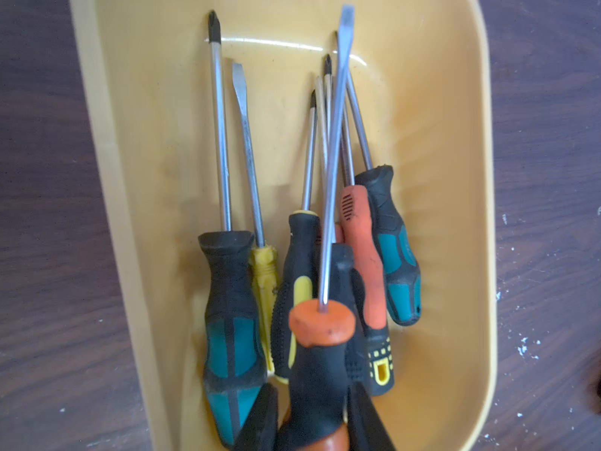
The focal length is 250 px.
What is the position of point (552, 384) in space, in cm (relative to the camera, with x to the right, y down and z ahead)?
(29.0, 17.0, 26.8)

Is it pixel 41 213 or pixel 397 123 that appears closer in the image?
pixel 41 213

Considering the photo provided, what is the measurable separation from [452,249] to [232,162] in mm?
143

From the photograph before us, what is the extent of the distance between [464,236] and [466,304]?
0.127 feet

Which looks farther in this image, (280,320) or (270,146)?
(270,146)

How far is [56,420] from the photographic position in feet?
0.413

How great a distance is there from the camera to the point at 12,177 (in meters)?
0.123

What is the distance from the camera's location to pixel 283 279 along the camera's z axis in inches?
5.18

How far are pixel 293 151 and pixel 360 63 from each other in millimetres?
76

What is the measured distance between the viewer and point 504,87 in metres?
0.235

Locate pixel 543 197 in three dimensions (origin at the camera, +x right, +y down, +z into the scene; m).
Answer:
(0.254, -0.027, 0.257)

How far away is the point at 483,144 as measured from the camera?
0.442 feet

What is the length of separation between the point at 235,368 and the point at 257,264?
0.049 meters

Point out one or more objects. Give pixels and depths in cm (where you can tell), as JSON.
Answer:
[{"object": "box", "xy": [437, 195], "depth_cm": 16.2}, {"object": "orange-and-black screwdriver", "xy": [320, 351]}]

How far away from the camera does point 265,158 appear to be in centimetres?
15.7

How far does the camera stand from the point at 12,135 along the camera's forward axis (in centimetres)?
12.3

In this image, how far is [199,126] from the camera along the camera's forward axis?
14.4 centimetres
